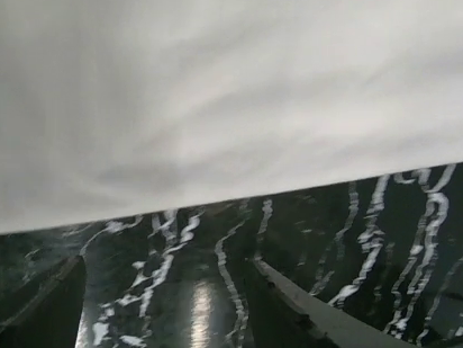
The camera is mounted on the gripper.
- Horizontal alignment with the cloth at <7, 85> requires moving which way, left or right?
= left
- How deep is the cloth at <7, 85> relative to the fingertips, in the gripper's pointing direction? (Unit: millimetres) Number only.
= 52
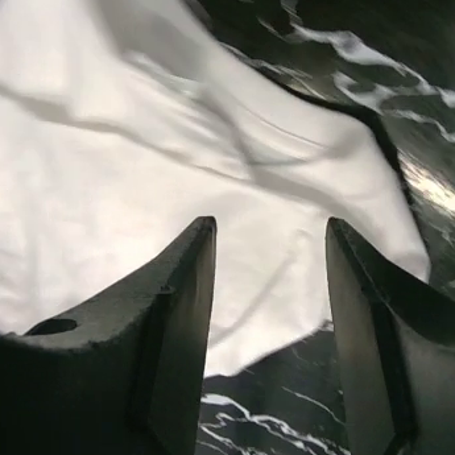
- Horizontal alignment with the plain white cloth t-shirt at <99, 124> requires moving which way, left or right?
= left
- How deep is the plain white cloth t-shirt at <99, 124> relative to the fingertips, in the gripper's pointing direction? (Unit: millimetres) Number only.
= 94
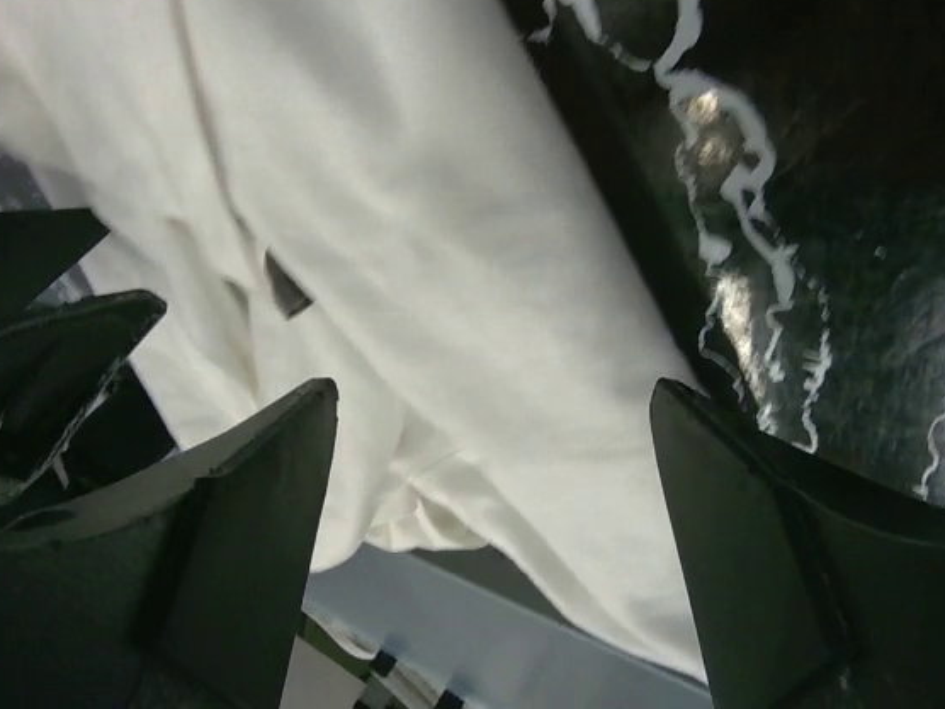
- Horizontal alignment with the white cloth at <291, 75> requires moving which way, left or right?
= left
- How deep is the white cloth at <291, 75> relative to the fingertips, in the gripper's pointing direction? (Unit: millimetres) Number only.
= 58
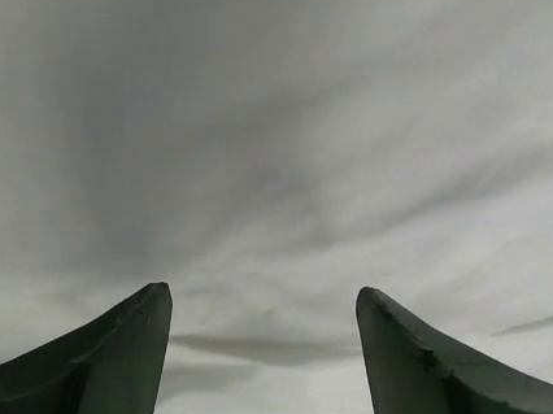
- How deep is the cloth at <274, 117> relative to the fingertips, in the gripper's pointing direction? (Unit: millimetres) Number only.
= 39
